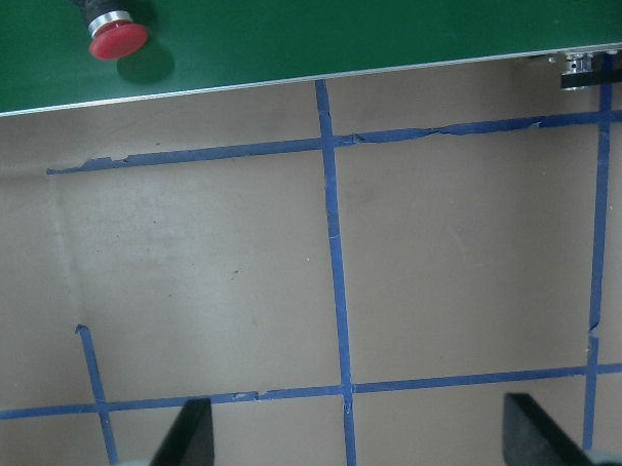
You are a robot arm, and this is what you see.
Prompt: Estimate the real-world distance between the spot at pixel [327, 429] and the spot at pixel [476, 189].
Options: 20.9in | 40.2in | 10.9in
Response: 10.9in

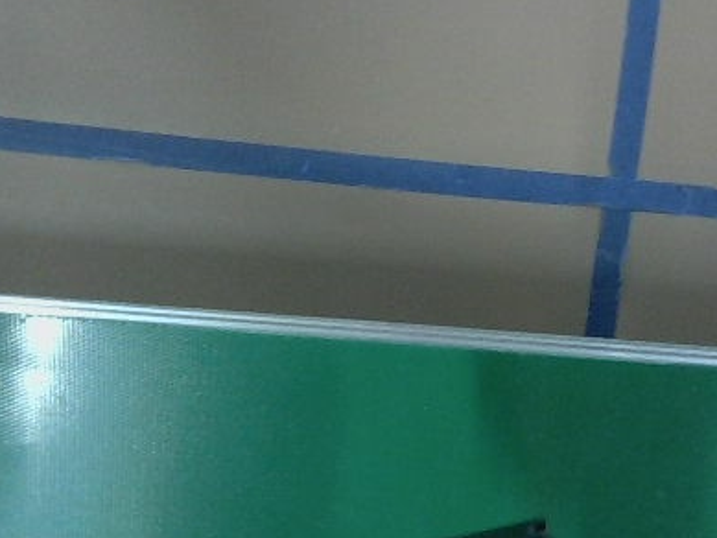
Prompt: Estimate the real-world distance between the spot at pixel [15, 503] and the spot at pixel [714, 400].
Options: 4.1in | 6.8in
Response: 6.8in

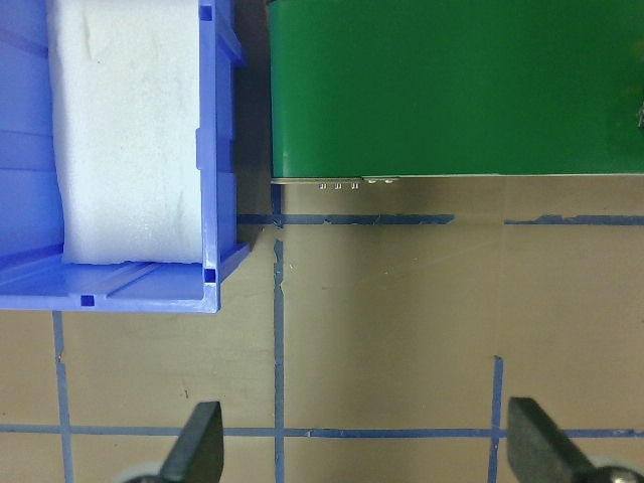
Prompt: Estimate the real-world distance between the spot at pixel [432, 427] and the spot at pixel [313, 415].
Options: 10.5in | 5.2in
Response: 5.2in

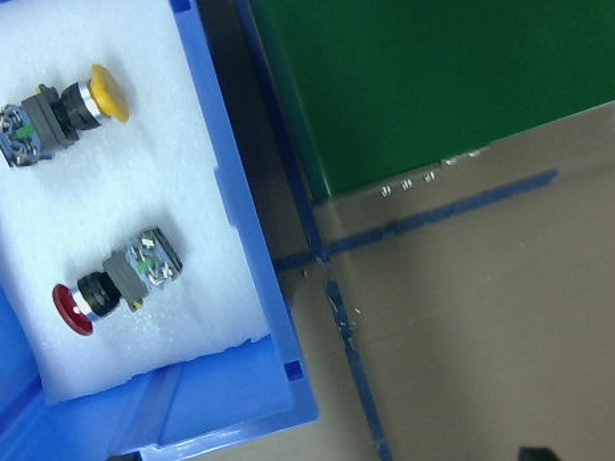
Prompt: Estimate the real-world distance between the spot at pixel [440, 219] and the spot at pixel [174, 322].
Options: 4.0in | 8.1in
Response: 8.1in

